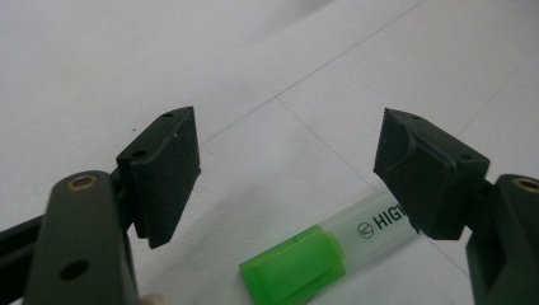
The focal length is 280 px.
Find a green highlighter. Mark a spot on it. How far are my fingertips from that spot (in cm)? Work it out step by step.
Where the fingertips would meet: pixel (281, 140), depth ≈ 10.8 cm
Green highlighter: pixel (286, 273), depth ≈ 11.6 cm
Forward = object depth - fingertip depth = 11.6 - 10.8 = 0.8 cm
Right of the fingertips ≈ 0.2 cm
Down from the fingertips ≈ 5.6 cm
Distance = sqrt(forward^2 + right^2 + down^2) = sqrt(0.8^2 + 0.2^2 + 5.6^2) = 5.7 cm
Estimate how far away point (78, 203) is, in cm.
6.7
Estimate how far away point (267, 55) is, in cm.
19.3
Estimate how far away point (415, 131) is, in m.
0.089
